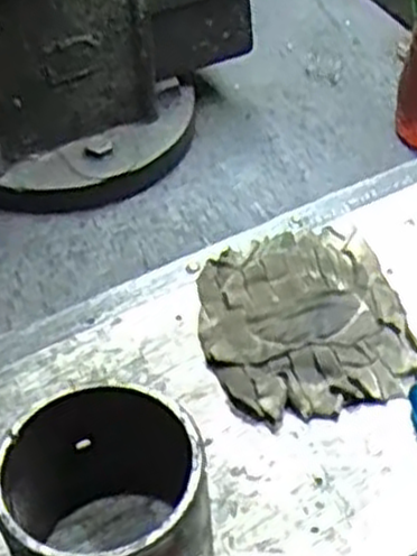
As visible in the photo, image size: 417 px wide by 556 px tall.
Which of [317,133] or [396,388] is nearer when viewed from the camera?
[396,388]

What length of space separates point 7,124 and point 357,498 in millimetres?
424

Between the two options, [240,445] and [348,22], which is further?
[348,22]

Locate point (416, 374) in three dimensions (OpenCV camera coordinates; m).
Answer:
(0.146, 0.068, 0.593)

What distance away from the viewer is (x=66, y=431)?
0.489m

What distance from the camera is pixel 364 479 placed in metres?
0.558

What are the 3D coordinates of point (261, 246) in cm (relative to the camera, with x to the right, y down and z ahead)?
(4.3, -2.6, 70.0)

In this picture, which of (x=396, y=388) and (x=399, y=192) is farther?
(x=399, y=192)

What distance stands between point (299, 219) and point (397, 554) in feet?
1.008

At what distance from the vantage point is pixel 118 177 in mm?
787

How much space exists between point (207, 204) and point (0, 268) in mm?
193

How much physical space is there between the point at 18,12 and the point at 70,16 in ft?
0.155

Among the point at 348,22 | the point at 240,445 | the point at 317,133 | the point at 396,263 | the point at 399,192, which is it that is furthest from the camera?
the point at 348,22

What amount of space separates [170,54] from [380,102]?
0.782 ft

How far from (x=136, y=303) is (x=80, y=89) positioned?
0.671 feet

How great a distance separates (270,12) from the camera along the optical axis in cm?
96.6

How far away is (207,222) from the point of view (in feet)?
2.559

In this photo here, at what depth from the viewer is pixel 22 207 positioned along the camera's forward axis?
2.555 feet

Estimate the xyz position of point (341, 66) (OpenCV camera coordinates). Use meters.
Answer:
(0.144, -0.228, 0.931)

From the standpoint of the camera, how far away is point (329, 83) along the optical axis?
3.015ft

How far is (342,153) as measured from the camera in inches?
33.24

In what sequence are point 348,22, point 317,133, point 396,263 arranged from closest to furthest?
point 396,263 → point 317,133 → point 348,22

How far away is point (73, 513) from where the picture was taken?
54.7cm
